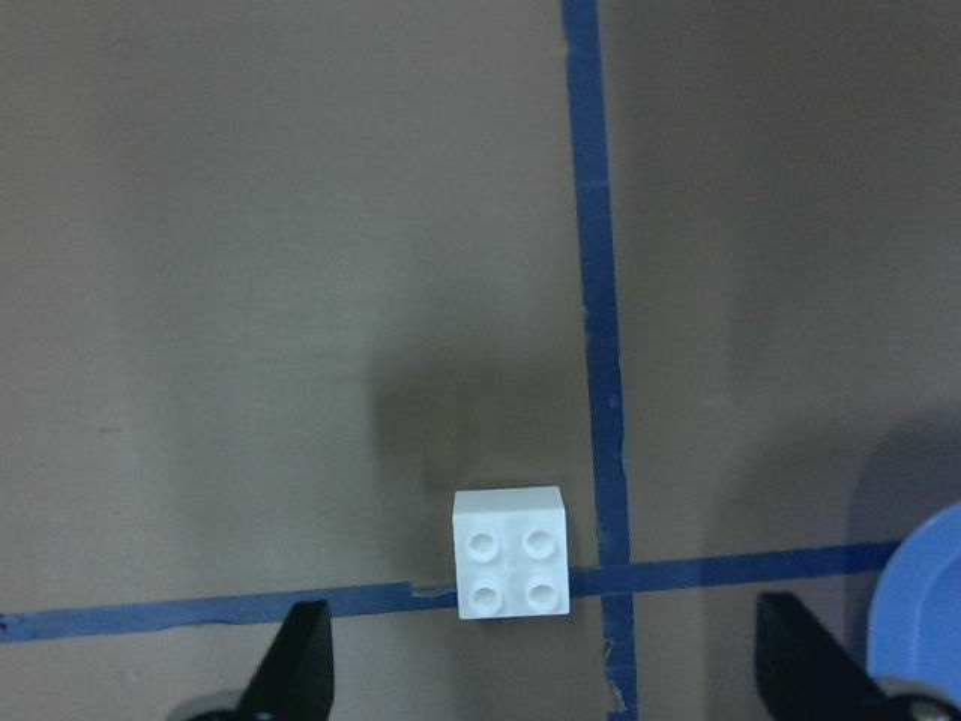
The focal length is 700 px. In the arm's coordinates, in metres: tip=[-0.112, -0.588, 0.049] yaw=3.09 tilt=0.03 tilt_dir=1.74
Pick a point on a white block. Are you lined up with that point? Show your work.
White block: pixel (508, 529)
Going straight down, the gripper lands at: (528, 550)
Gap right in the picture ≈ -0.005 m
Gap up in the picture ≈ 0.006 m
Picture right, in the arm's axes = (cos(yaw), sin(yaw)) = (cos(3.09), sin(3.09)) = (-0.999, 0.052)
Picture up, in the arm's axes = (-sin(yaw), cos(yaw)) = (-0.052, -0.999)
Move = gap right × picture right + gap up × picture up = -0.005 × (-0.999, 0.052) + 0.006 × (-0.052, -0.999) = (0.005, -0.006) m
New position = tip + move = (-0.112, -0.588) + (0.005, -0.006) = (-0.107, -0.594) m
Length of the move = √(0.005² + (-0.006)²) = 0.008 m
Lined up (within 0.02 m)? 0.008 < 0.02, so yes
